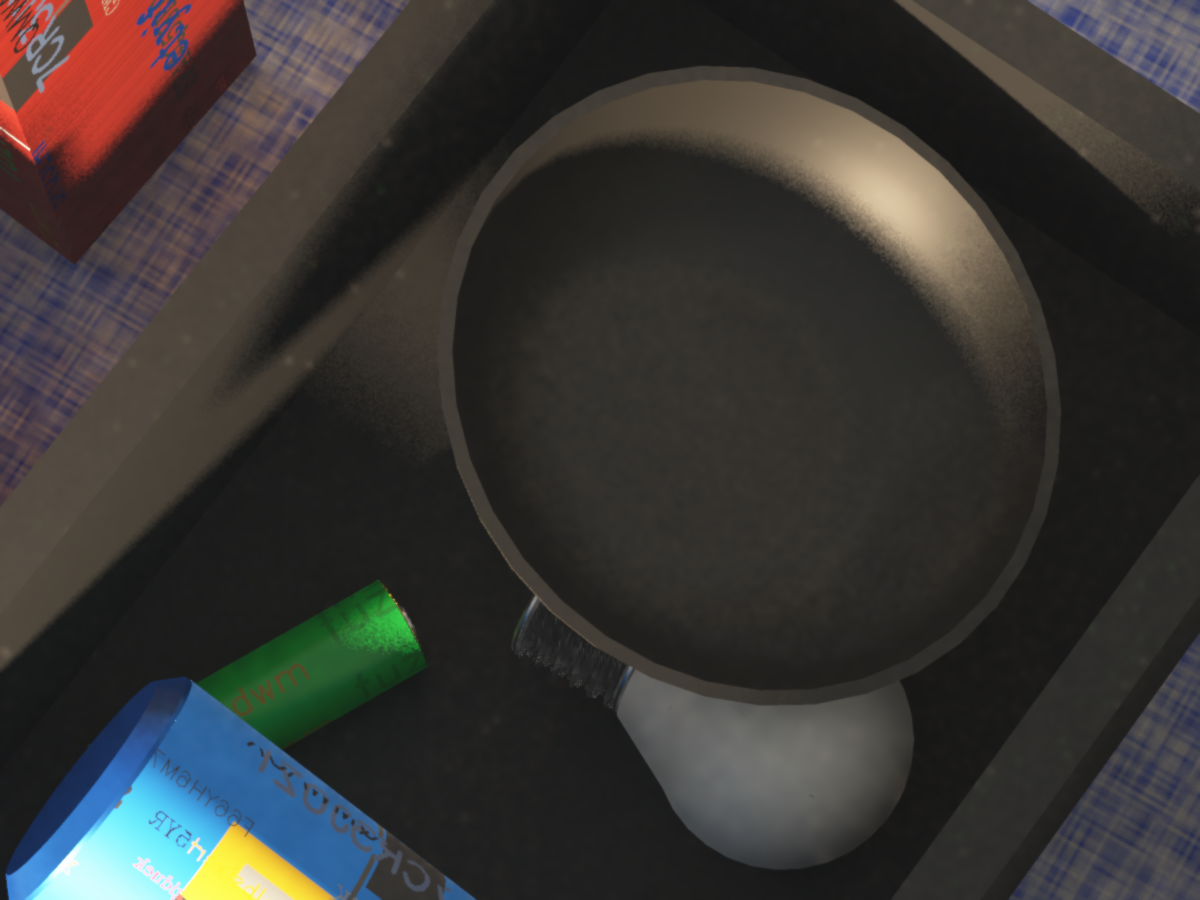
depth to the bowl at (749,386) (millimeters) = 867
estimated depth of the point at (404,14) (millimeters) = 865
